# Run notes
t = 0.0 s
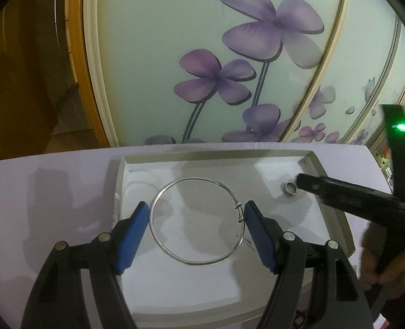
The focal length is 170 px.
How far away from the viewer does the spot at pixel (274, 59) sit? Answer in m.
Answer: 0.441 metres.
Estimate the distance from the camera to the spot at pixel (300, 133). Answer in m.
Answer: 0.852 metres.
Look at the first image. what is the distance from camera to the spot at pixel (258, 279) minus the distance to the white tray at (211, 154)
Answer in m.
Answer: -0.069 metres.
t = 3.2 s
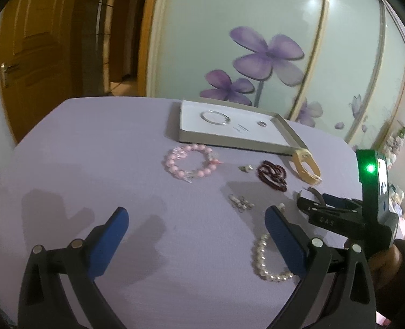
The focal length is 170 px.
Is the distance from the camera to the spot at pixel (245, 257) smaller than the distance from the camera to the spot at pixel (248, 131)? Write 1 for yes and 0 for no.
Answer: 1
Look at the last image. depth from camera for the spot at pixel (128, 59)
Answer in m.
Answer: 2.677 metres.
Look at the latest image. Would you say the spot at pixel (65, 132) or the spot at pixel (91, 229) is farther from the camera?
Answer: The spot at pixel (65, 132).
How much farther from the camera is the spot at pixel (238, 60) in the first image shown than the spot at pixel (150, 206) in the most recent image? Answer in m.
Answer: 0.250 metres.
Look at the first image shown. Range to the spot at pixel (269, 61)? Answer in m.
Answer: 0.449 metres.
